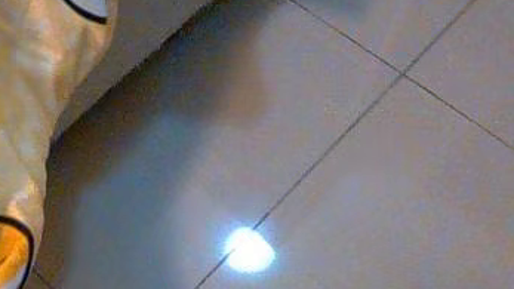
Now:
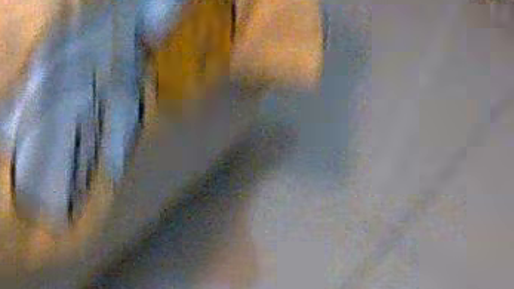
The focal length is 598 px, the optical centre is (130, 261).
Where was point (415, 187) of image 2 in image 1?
[438, 20]
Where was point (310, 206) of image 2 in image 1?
[326, 40]
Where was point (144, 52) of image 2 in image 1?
out of view
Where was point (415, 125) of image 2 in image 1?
out of view
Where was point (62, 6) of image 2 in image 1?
out of view
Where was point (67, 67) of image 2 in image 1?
out of view
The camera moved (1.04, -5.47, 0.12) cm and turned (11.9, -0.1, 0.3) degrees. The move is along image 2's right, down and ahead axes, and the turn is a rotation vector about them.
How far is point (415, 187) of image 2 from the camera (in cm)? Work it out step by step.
Match in image 1: (438, 20)
Lens distortion: too large to triangulate
Depth ≈ 89.3 cm
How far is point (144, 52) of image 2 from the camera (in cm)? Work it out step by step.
Match in image 1: out of view, so can't triangulate
Depth ≈ 54.3 cm
